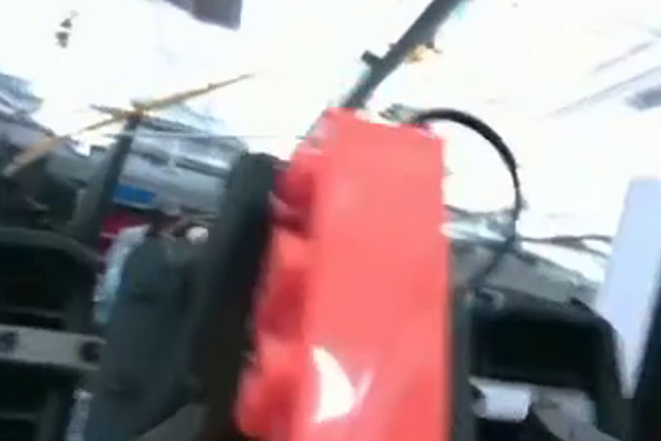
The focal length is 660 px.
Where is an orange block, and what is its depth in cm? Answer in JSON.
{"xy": [342, 397], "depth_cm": 9.0}
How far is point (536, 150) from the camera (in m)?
4.86
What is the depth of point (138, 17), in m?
4.47
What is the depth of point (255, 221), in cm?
10.6
